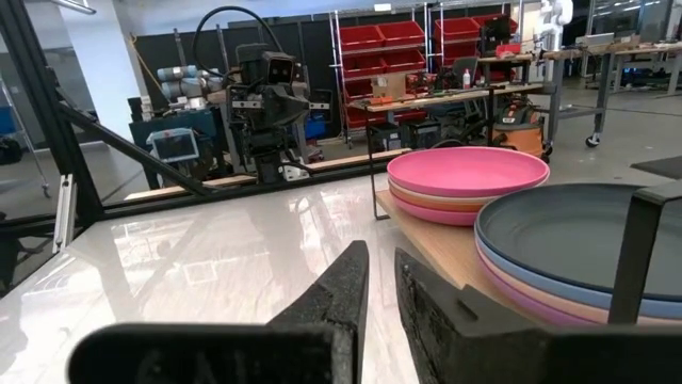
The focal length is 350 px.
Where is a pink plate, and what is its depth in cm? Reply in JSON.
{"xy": [465, 171], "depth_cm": 48.4}
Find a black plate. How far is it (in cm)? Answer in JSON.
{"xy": [550, 227], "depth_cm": 32.5}
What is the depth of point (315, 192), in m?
0.69
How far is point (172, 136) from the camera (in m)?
2.35
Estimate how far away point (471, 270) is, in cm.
31.9
